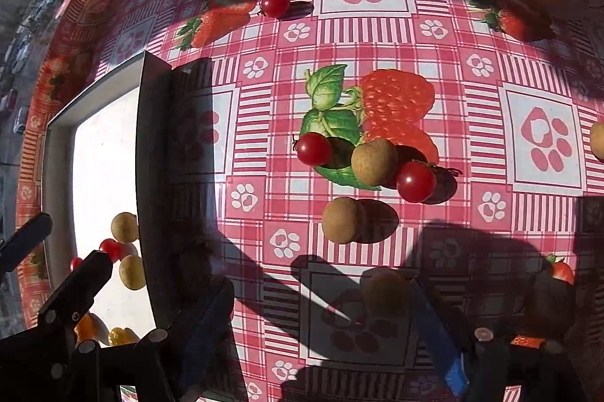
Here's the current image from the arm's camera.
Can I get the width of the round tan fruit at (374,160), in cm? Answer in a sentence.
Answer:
The estimated width of the round tan fruit at (374,160) is 2.4 centimeters.
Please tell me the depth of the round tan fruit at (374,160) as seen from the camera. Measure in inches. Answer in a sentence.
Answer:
Relative to the camera, the round tan fruit at (374,160) sits at a depth of 5.2 inches.
